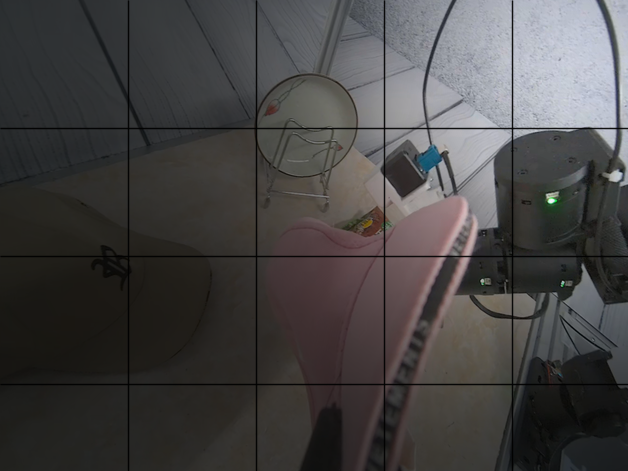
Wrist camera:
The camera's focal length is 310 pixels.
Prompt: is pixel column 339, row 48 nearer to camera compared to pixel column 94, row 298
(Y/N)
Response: N.

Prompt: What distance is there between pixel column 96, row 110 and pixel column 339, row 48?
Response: About 50.4 cm.

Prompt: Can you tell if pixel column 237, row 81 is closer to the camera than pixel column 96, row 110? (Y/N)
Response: N.

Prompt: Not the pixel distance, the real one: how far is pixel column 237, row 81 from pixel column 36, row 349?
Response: I'd say 50.4 cm.

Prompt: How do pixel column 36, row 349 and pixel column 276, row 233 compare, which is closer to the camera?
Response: Pixel column 36, row 349 is in front.

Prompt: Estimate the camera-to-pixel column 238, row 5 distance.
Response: It's roughly 54.4 cm from the lens.

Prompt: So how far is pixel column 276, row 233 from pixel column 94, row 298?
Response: 26.3 cm or so.

